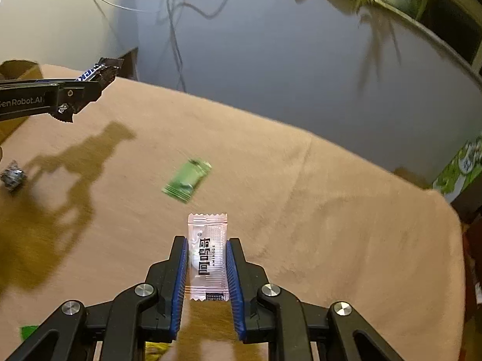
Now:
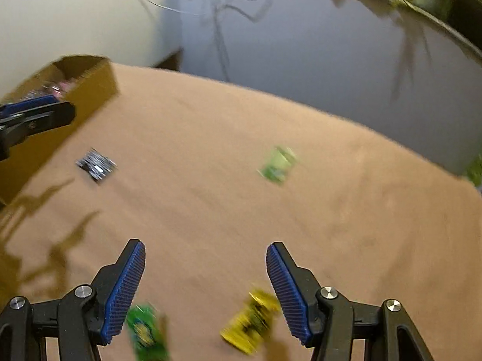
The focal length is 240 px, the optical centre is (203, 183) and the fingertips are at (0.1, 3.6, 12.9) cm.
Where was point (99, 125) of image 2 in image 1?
[25, 133]
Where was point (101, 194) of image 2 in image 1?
[13, 206]
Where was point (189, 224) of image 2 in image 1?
[80, 241]
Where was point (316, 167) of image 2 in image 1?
[231, 180]
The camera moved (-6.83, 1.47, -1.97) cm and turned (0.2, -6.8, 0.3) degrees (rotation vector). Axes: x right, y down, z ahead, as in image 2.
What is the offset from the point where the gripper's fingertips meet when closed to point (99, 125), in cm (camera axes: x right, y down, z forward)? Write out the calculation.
Match in image 1: (25, 133)
Lens distortion: too large to triangulate
Depth by eye ≈ 30.1 cm
Right of the camera ≈ -14.4 cm
Down from the camera ≈ -8.0 cm
From the fingertips = (right, down, depth) - fingertips = (-14.4, -8.0, 30.1) - (0.1, 3.6, 12.9) = (-14.5, -11.6, 17.2) cm
If I closed now, would that point be between the fingertips? no
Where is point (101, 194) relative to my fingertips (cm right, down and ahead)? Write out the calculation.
Match in image 1: (13, 206)
Lens distortion: too large to triangulate
Depth by eye ≈ 23.1 cm
Right of the camera ≈ -10.6 cm
Down from the camera ≈ 1.2 cm
From the fingertips = (right, down, depth) - fingertips = (-10.6, 1.2, 23.1) - (0.1, 3.6, 12.9) = (-10.7, -2.4, 10.2) cm
If I closed now, would that point be between the fingertips? no
